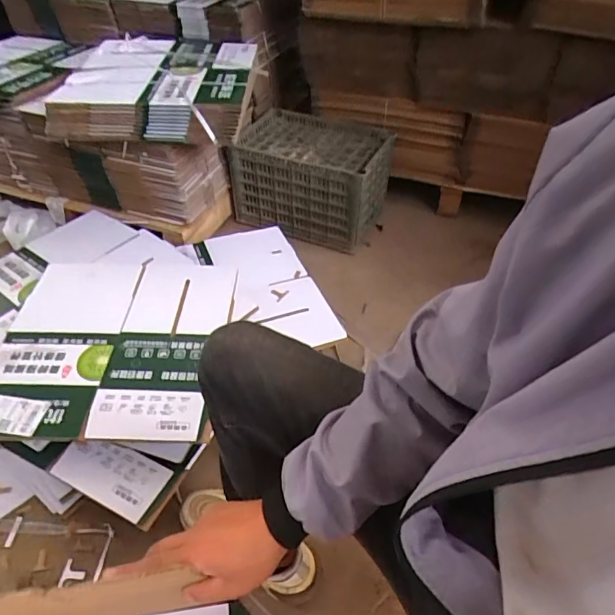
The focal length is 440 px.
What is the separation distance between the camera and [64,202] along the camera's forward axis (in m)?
1.495

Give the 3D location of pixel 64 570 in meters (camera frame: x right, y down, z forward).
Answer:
(-0.464, 0.502, 0.841)

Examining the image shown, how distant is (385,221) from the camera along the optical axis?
1.507 metres

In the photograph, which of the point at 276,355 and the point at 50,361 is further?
the point at 50,361

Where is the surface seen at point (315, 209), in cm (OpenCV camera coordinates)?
(2.5, -30.7, 139.7)

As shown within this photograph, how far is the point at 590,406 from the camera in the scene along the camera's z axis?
0.228 metres

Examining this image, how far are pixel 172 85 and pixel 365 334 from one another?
2.754 feet

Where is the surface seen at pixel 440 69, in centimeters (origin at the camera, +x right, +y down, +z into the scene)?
(37.0, -66.1, 124.5)

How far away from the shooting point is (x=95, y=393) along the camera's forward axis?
3.069ft

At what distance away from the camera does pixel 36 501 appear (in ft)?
3.063

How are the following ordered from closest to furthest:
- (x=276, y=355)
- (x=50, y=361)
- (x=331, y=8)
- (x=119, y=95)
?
(x=276, y=355) < (x=50, y=361) < (x=331, y=8) < (x=119, y=95)

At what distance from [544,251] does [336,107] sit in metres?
1.318

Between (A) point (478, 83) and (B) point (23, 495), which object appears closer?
(B) point (23, 495)

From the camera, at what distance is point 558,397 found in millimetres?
241

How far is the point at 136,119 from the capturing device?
1.141 m

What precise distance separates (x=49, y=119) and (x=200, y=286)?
1.874 ft

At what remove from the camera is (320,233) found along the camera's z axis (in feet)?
4.812

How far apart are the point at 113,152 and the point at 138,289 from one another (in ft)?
1.341

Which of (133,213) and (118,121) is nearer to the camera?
(118,121)

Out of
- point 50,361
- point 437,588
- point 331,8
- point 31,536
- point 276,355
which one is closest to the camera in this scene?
point 437,588

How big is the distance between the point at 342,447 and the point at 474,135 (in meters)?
1.167

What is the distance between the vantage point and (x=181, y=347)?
3.360 ft

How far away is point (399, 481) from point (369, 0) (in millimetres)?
1165
